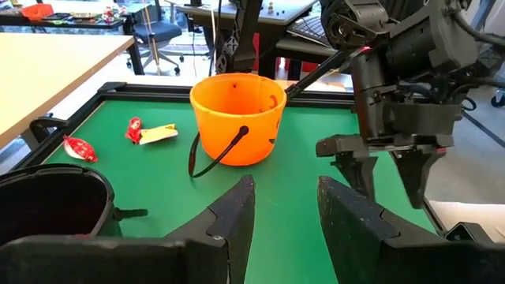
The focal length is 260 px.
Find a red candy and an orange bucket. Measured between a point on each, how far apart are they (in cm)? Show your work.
Red candy: at (80, 150), depth ≈ 50.7 cm
Orange bucket: at (237, 99), depth ≈ 57.2 cm
Gap across the image ≈ 33.1 cm
Depth gap = 57.2 - 50.7 = 6.5 cm
Straight-line distance = √(gap across the image² + depth gap²) = √(33.1² + 6.5²) = 33.7 cm
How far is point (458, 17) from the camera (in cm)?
25.7
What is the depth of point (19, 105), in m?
0.617
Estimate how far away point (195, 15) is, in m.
1.029
